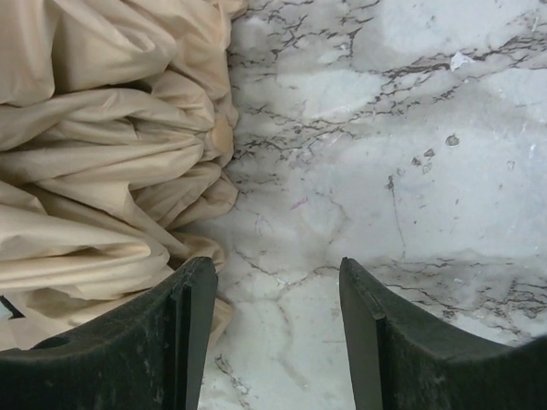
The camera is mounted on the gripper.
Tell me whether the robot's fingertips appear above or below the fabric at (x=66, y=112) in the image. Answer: below
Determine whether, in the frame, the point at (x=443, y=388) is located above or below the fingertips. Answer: below
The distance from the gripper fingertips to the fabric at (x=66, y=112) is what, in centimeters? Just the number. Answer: 10.2
